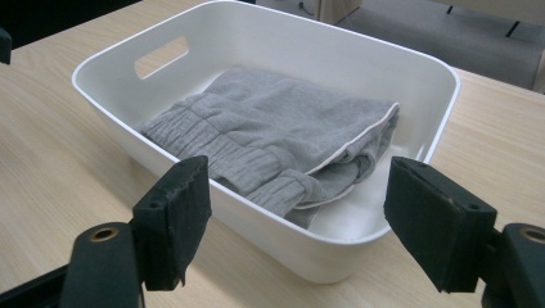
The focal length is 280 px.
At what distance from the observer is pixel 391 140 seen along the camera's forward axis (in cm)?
28.1

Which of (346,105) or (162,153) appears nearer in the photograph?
(162,153)

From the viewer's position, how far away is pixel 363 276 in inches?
8.40

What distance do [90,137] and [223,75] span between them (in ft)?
0.553

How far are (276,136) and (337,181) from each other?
64 millimetres

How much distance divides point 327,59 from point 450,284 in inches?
10.41

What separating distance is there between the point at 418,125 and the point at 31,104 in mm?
457

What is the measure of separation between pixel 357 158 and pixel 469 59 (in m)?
1.966

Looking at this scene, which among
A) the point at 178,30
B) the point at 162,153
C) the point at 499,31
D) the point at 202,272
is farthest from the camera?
the point at 499,31

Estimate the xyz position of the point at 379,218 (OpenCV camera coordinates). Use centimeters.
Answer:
(9.2, 5.6, 23.9)

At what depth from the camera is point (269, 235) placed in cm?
16.8

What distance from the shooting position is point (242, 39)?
34.7 centimetres

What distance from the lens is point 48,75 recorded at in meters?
0.395

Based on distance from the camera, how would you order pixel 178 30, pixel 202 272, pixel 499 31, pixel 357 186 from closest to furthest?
pixel 202 272 → pixel 357 186 → pixel 178 30 → pixel 499 31

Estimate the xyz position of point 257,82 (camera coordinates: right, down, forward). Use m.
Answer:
(-0.017, -0.086, 0.336)

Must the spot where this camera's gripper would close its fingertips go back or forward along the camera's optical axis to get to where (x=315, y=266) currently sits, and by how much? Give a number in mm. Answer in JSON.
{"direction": "forward", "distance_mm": 56}

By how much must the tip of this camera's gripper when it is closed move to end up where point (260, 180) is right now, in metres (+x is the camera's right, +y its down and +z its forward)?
(-0.017, 0.013, 0.090)

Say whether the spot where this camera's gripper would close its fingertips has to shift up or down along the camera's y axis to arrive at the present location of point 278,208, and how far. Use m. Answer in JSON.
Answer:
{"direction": "down", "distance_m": 0.030}

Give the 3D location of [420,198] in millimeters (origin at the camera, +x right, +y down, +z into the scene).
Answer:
(42, 13, 79)

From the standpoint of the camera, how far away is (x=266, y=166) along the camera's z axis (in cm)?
21.0

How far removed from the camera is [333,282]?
20.2cm

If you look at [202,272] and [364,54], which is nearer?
[202,272]

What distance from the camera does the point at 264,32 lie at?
0.325 m

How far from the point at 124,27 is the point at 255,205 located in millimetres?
491

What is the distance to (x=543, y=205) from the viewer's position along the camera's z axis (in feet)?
0.829

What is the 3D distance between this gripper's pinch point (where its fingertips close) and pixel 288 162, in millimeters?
104

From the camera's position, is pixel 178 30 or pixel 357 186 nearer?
pixel 357 186
